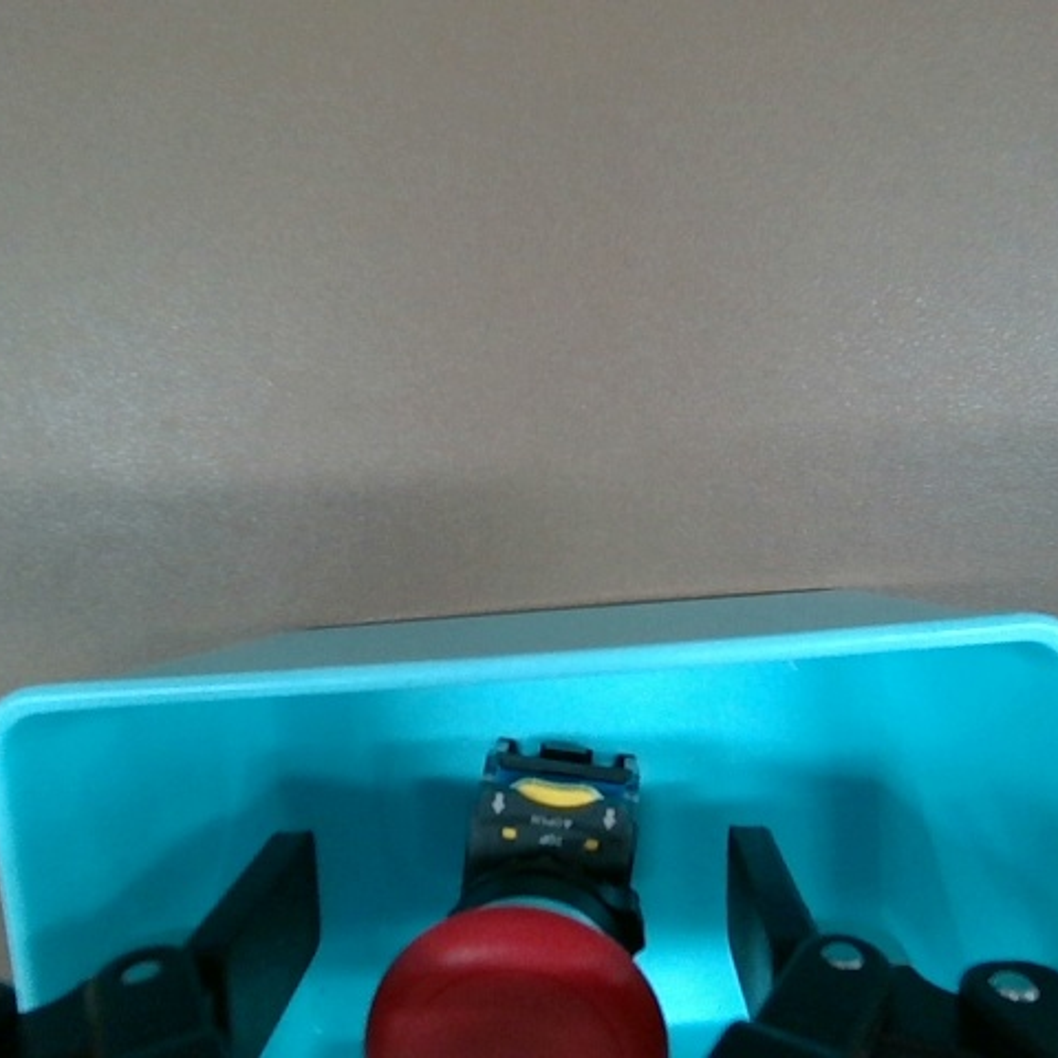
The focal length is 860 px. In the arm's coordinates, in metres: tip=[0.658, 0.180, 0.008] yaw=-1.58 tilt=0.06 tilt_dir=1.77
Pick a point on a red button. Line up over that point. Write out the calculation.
Red button: at (519, 1003)
Where the gripper would land: (532, 828)
Offset right in the image ≈ 0.008 m
Offset up in the image ≈ 0.012 m, after correcting for the viewing angle (in raw pixels, the point is below the landing spot)
Image right, in the arm's axes = (cos(yaw), sin(yaw)) = (cos(-1.58), sin(-1.58)) = (-0.009, -1.000)
Image up, in the arm's axes = (-sin(yaw), cos(yaw)) = (1.000, -0.009)
Move = offset right · image right + offset up · image up = 0.008 · (-0.009, -1.000) + 0.012 · (1.000, -0.009) = (0.012, -0.008) m
Target = tip + move = (0.658, 0.180) + (0.012, -0.008) = (0.670, 0.172) m
Distance to move = √(0.012² + (-0.008)²) = 0.014 m
Lined up to begin with (within 0.02 m)? 0.014 < 0.02, so yes
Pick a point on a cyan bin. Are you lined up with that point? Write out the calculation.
Cyan bin: at (968, 728)
Where the gripper would land: (532, 828)
Offset right in the image ≈ 0.075 m
Offset up in the image ≈ 0.034 m
Image right, in the arm's axes = (cos(yaw), sin(yaw)) = (cos(-1.58), sin(-1.58)) = (-0.009, -1.000)
Image up, in the arm's axes = (-sin(yaw), cos(yaw)) = (1.000, -0.009)
Move = offset right · image right + offset up · image up = 0.075 · (-0.009, -1.000) + 0.034 · (1.000, -0.009) = (0.033, -0.075) m
Target = tip + move = (0.658, 0.180) + (0.033, -0.075) = (0.691, 0.105) m
Distance to move = √(0.033² + (-0.075)²) = 0.082 m
Lined up (within 0.02 m)? 0.082 ≥ 0.02, so no
